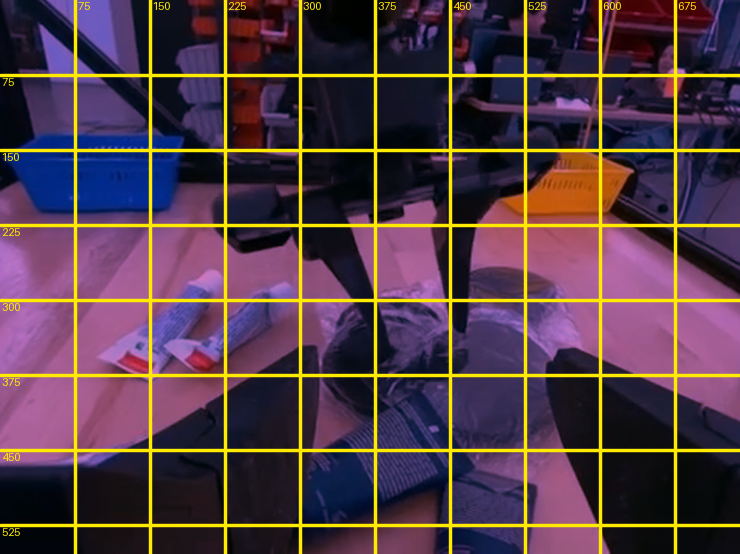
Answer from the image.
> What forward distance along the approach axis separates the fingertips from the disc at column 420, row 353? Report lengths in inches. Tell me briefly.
Looks like 6.4 in.
